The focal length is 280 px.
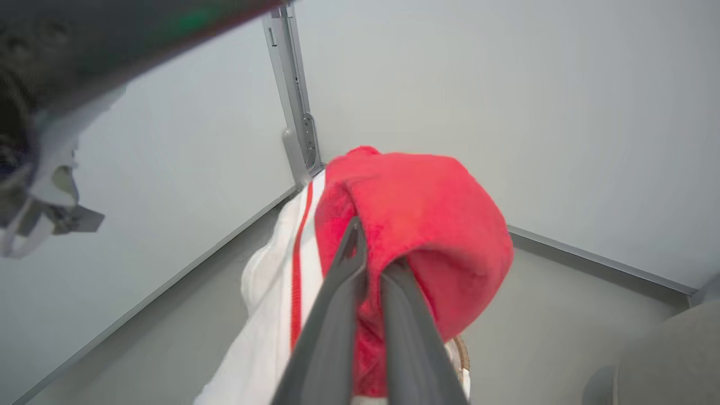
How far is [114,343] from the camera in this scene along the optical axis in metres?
0.533

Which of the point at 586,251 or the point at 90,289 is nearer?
the point at 90,289

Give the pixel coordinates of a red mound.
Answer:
(427, 213)

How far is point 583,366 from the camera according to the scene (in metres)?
0.466

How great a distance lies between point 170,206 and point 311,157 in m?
0.425

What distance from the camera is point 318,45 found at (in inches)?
25.21

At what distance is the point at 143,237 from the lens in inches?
19.18

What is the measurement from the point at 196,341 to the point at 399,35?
0.722 metres

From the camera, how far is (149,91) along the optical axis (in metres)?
0.422

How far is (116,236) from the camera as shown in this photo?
1.477 feet

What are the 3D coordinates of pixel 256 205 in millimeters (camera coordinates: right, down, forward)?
(-259, 9, 686)

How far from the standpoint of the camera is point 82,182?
1.276ft

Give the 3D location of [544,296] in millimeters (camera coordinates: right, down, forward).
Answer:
(391, 200, 572)

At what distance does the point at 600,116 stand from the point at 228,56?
0.648 metres

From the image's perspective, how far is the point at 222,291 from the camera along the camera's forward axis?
0.623 meters

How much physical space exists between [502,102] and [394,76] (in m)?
0.223

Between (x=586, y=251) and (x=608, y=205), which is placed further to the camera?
(x=586, y=251)

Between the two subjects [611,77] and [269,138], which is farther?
[269,138]
